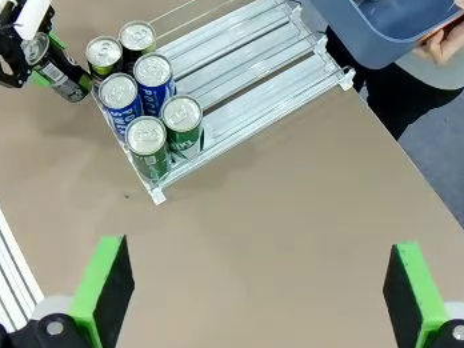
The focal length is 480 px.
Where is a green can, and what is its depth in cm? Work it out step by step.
Pixel: (182, 111)
Opposite edges: (166, 128), (202, 125)
Span in the image = sqrt((202 - 166)**2 + (128 - 125)**2) = 36 px
Physical span ~ 4.6 cm
Distance = focal length * physical span / span in the image = 480 * 4.6 / 36 = 61.3 cm
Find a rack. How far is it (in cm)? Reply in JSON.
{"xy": [242, 51], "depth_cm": 80.6}
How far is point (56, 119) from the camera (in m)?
0.738
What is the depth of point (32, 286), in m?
0.749
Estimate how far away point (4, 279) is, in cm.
74.8
